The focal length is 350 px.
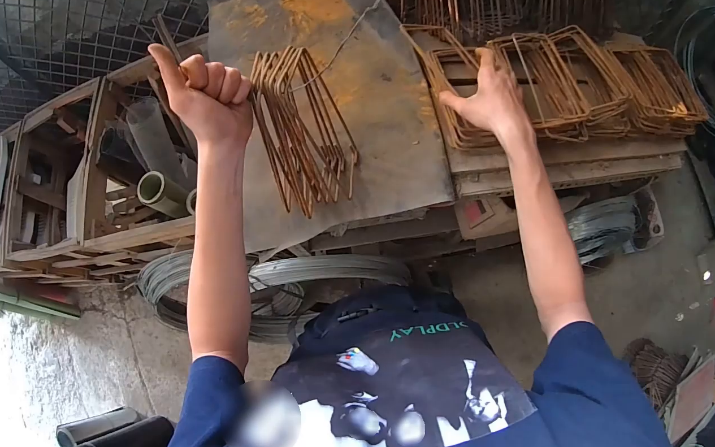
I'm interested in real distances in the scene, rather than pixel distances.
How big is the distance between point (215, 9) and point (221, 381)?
0.741m

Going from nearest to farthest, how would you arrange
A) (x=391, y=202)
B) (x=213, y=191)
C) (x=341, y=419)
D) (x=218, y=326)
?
(x=341, y=419) → (x=213, y=191) → (x=218, y=326) → (x=391, y=202)

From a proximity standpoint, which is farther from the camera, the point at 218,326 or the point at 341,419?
the point at 218,326

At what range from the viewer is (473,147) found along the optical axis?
0.509 meters

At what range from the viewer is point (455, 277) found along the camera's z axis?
1570 mm

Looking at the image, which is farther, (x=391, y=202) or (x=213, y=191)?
(x=391, y=202)

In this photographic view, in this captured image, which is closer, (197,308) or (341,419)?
(341,419)

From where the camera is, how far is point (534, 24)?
57.5 cm

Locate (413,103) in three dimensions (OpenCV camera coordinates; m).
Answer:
(0.093, -0.195, 0.540)

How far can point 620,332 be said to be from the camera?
138.5 cm

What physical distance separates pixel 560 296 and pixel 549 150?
27.3cm

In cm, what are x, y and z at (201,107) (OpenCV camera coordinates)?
(-13.2, -9.7, 26.1)

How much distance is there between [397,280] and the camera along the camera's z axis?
100.1cm

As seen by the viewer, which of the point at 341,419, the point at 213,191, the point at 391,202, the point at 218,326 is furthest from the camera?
the point at 391,202

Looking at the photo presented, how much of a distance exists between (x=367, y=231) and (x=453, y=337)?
1.637ft

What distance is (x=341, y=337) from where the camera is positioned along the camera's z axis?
0.419 meters

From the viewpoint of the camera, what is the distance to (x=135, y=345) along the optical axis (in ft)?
4.803

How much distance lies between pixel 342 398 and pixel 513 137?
0.327 m

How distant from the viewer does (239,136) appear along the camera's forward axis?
31.0cm

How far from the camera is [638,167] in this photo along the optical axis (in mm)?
546

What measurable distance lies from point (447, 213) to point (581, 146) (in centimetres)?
36.1

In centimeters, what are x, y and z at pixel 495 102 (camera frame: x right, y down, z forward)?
(16.6, -14.2, 37.3)

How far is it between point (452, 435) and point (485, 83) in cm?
38.3
